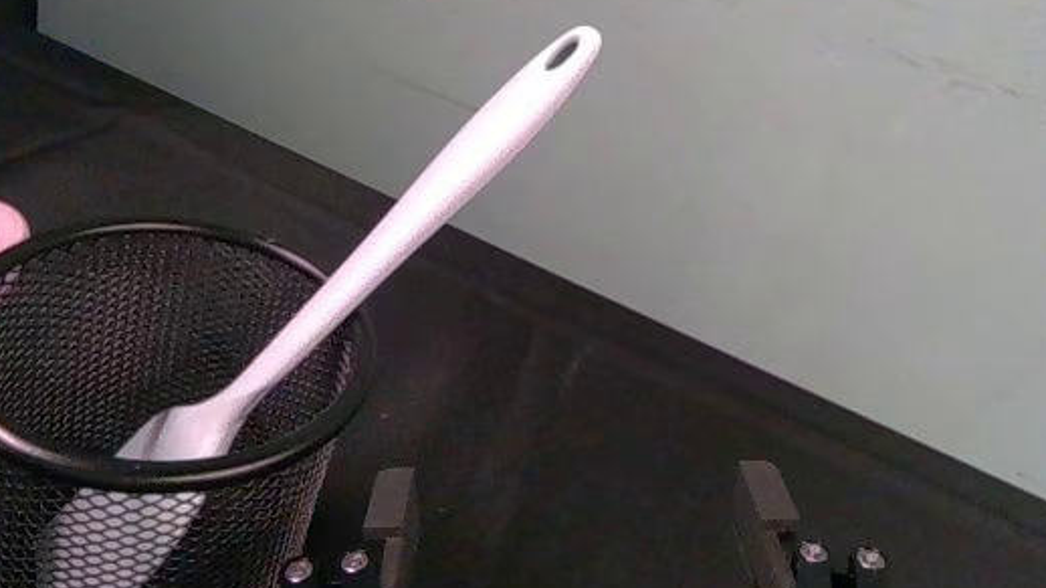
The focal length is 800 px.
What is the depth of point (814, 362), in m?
0.755
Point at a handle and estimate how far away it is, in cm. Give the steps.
Position in the image: (515, 114)
Edge pixels: (229, 401), (598, 32)
Size in pixels = sqrt((598 - 229)^2 + (401 - 32)^2) = 522 px
Actual size: about 12.9 cm
Depth = focal length * actual size / size in pixels = 800 * 12.9 / 522 = 19.8 cm
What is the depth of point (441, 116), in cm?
77.4
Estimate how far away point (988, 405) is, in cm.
71.8
